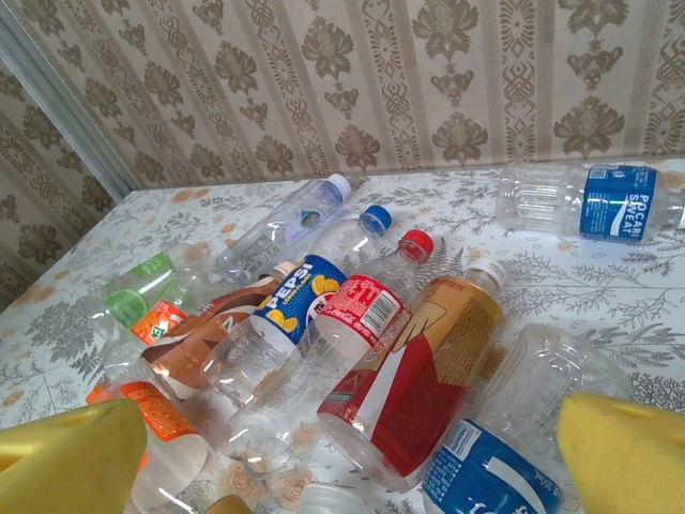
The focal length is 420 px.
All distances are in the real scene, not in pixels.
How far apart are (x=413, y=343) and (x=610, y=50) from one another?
36.4 cm

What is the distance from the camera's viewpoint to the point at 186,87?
61.3 cm

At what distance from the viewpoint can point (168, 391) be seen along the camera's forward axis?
0.339m

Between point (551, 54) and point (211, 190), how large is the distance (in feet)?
1.668

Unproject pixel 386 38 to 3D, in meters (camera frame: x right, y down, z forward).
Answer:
(0.047, -0.246, 0.468)

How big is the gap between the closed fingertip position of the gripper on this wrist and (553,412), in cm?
17.6

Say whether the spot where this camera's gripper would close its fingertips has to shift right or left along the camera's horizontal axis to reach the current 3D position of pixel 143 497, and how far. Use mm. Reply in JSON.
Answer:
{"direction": "left", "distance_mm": 133}

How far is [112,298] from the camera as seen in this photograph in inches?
16.98

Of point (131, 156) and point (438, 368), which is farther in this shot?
point (131, 156)

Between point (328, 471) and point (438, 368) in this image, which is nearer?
point (438, 368)

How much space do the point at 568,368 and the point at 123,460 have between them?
0.223 metres

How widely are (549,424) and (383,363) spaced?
0.096m

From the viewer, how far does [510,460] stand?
20.9 centimetres

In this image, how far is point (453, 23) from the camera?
1.427 feet

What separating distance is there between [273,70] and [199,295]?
0.315m

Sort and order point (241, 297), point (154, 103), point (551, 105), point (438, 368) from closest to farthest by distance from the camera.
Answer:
point (438, 368)
point (241, 297)
point (551, 105)
point (154, 103)

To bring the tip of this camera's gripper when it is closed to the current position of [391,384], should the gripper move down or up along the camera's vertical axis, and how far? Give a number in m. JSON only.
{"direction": "down", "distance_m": 0.041}

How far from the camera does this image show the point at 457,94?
0.486m

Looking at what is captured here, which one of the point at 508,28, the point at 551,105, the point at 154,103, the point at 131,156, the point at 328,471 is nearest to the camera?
the point at 328,471

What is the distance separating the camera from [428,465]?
0.795 feet

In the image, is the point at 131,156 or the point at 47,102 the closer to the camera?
the point at 47,102

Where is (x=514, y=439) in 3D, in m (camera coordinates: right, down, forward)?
(0.088, 0.096, 0.217)

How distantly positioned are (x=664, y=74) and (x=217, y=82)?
0.531m

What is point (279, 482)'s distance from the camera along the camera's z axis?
29.9 centimetres

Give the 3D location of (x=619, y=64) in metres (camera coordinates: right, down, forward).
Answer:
(0.272, -0.191, 0.411)

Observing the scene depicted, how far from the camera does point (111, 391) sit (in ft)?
1.081

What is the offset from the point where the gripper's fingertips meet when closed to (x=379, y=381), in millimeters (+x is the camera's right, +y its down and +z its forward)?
(19, 39, 157)
